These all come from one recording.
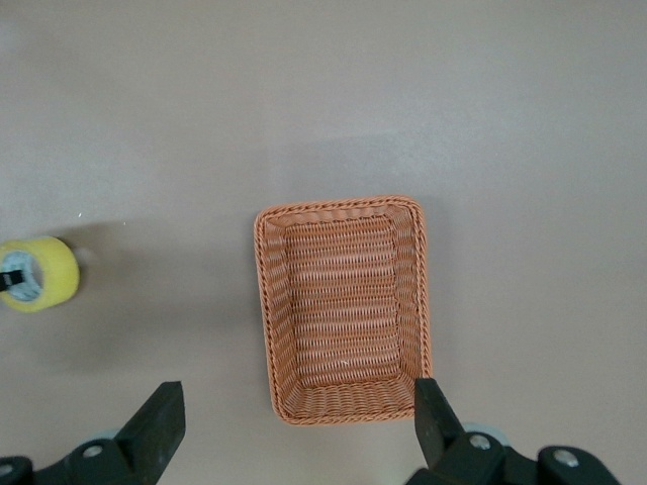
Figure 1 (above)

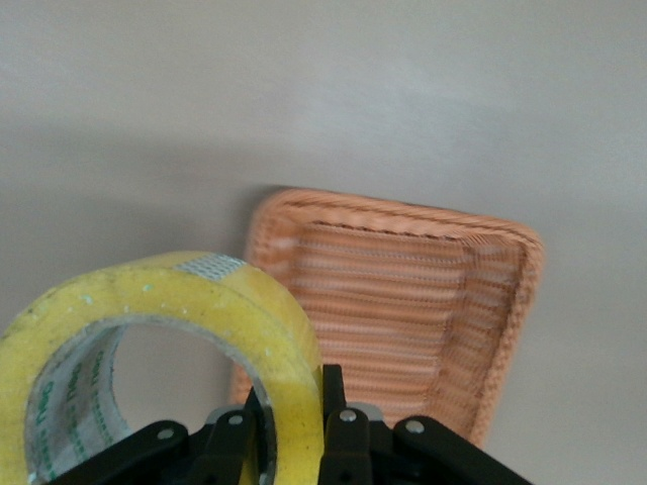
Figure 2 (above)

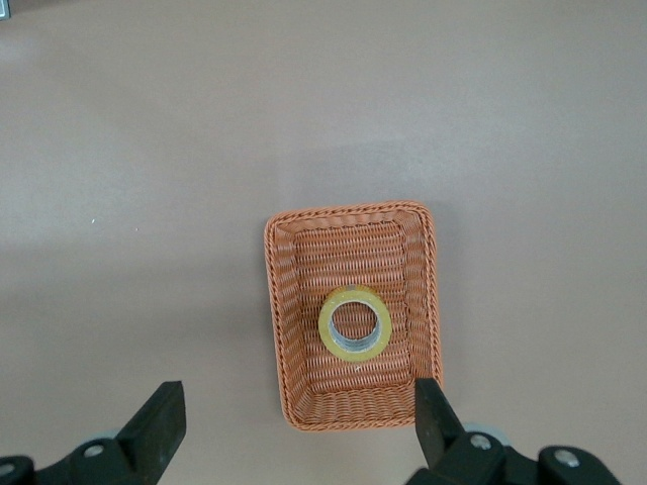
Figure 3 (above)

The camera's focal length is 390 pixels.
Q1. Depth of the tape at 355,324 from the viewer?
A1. Close to 637 millimeters.

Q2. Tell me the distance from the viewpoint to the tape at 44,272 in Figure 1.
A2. It's 556 millimeters away.

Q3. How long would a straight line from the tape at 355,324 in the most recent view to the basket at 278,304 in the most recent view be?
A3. Close to 136 millimeters.

